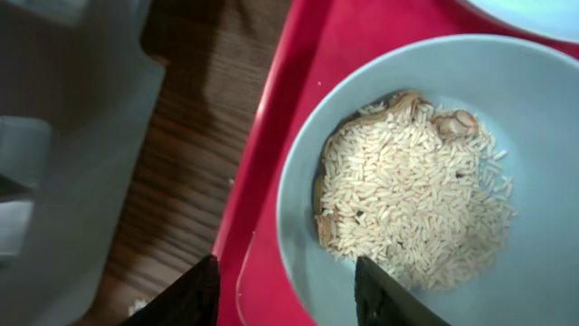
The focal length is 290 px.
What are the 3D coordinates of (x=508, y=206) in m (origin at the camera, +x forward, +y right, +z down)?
(0.132, 0.101, 0.020)

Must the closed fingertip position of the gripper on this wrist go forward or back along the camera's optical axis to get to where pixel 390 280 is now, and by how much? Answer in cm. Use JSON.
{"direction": "back", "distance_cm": 2.0}

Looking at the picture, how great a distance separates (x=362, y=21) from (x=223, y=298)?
15.7 centimetres

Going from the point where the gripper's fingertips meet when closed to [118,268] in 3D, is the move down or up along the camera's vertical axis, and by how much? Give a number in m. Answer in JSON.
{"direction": "down", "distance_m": 0.027}

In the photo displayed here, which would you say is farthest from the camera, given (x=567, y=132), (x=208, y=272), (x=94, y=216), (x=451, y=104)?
(x=94, y=216)

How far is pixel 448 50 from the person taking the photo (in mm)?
95

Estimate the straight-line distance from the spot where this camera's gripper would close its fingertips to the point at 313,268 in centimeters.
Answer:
3.0

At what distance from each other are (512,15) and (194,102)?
0.152 metres

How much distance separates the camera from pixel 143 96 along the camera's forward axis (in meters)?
0.148

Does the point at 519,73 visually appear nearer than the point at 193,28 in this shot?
Yes

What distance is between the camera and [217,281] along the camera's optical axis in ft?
0.309

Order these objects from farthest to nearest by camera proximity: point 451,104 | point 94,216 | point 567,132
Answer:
point 94,216, point 451,104, point 567,132

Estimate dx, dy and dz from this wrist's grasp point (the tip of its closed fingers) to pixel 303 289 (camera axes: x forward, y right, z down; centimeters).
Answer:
(1.4, 0.6, 1.2)

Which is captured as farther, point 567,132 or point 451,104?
point 451,104

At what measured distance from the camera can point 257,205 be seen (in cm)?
15.1

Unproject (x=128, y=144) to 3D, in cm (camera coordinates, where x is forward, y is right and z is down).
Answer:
(15.1, -8.2, -0.9)

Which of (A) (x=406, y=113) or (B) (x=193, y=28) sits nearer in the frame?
(A) (x=406, y=113)

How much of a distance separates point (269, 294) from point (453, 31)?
6.30 inches

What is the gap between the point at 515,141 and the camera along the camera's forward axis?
12.6 centimetres

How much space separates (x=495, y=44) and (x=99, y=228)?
7.46 inches

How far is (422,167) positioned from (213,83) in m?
0.110

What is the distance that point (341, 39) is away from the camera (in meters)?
0.142

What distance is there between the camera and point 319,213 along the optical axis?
132mm

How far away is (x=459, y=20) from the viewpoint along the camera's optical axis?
0.133 m

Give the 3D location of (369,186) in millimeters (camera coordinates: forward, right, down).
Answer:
(126, 35, 11)

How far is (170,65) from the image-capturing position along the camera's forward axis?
0.156 metres

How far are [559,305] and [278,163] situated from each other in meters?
0.129
